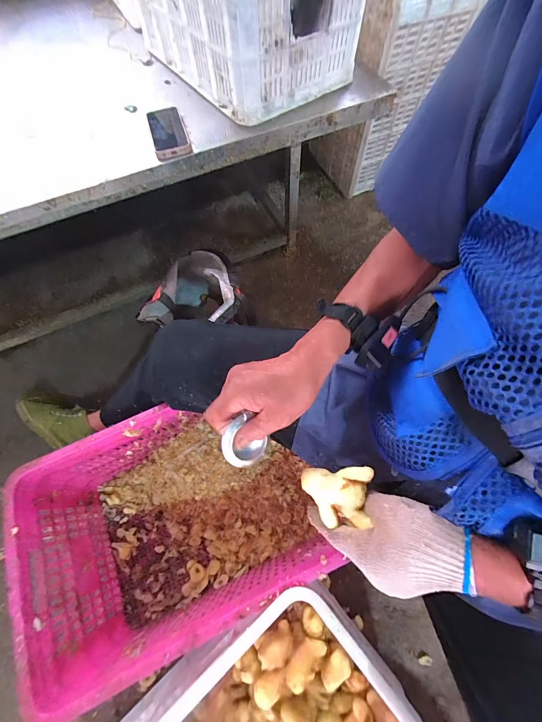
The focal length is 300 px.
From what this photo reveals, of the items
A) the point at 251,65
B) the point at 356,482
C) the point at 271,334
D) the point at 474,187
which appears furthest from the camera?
the point at 251,65

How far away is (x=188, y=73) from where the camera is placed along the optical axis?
2.319 ft

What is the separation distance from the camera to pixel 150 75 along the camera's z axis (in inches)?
29.48

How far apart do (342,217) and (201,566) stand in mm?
1098

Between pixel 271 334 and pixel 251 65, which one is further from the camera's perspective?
pixel 251 65

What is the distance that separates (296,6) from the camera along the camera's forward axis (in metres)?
0.524

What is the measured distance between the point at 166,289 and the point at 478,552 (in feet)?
2.283

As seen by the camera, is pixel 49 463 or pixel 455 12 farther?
pixel 455 12

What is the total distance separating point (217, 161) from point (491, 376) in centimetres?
69.7

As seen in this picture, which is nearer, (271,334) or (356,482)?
(356,482)

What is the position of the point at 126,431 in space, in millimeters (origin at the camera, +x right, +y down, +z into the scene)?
(-262, 127, 546)

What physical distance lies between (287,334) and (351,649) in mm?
452

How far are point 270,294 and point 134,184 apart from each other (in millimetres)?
439

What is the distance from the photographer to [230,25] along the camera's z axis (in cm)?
51.3

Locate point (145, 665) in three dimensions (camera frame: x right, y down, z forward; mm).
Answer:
(-171, 415, 410)

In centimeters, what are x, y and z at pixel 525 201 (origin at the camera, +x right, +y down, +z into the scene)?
(16.9, -10.6, 20.0)

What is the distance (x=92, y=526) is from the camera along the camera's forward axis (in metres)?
0.649

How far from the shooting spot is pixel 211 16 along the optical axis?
21.22 inches

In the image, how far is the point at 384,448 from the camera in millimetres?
344

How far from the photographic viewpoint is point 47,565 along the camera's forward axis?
1.659ft

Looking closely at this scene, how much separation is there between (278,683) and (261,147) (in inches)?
37.77

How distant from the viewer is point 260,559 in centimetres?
65.5

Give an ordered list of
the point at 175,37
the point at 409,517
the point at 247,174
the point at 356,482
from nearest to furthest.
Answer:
the point at 409,517 → the point at 356,482 → the point at 175,37 → the point at 247,174
